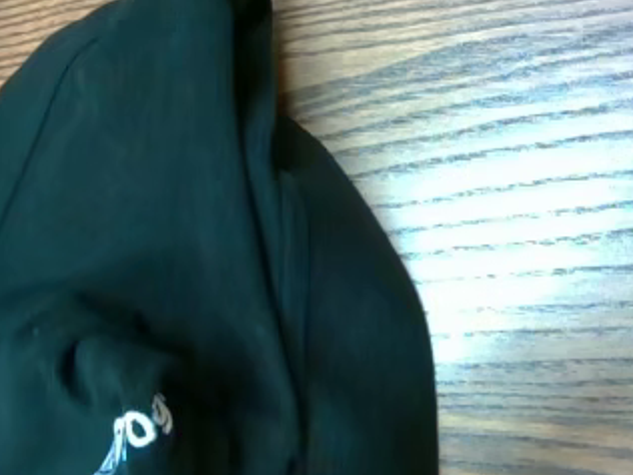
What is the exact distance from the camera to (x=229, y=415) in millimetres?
192

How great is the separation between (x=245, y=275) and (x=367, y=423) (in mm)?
58

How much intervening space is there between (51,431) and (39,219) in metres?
0.08

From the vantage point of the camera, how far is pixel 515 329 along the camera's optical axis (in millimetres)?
203

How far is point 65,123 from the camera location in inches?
8.48

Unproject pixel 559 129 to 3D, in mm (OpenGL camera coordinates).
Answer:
(74, 33, -207)

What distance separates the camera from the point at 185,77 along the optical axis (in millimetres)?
199

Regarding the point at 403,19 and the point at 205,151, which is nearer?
the point at 205,151

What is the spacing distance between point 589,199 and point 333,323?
0.09 meters

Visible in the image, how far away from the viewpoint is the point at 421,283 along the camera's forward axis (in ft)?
0.70

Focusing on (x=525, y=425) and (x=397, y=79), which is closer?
(x=525, y=425)

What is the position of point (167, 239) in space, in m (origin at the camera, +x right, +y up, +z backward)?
(-0.047, -0.001, -0.202)

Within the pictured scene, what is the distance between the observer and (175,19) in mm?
199

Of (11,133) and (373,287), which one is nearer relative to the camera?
(373,287)

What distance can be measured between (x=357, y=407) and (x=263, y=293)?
0.04 metres

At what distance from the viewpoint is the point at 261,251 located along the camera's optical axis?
0.645ft

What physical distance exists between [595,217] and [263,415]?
116 millimetres

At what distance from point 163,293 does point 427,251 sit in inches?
3.38

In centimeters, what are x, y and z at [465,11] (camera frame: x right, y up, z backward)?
(4.8, 7.3, -22.0)

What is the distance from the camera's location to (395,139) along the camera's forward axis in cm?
22.1

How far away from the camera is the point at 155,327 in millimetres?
200
